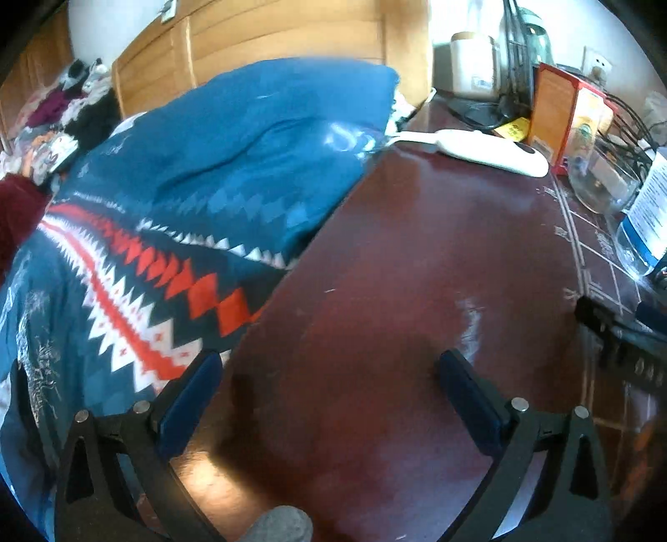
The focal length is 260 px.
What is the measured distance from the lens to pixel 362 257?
6.31 inches

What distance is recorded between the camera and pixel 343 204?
0.630ft

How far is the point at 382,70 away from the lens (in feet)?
0.859

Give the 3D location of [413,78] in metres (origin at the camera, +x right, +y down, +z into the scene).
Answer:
(0.158, -0.386, 0.365)

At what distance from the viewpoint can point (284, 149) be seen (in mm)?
226

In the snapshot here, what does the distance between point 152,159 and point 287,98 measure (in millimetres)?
217

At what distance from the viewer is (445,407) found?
0.103 meters

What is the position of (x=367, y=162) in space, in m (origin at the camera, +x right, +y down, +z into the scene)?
(0.036, -0.116, 0.237)

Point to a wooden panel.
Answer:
(271, 37)

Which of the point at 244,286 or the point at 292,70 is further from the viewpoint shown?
the point at 292,70

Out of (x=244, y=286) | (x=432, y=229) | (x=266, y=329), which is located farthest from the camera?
(x=244, y=286)

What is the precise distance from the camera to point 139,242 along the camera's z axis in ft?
0.868

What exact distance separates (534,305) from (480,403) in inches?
4.12

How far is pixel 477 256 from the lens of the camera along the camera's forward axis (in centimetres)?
15.4

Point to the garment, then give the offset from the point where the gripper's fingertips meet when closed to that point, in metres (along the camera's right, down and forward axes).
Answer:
(200,175), offset (-0.148, -0.151, 0.116)

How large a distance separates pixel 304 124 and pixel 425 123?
18.9 cm

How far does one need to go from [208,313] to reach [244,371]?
0.320 ft

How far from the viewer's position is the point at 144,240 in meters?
0.261

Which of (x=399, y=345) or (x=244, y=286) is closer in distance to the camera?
(x=399, y=345)

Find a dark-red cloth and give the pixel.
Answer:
(16, 208)
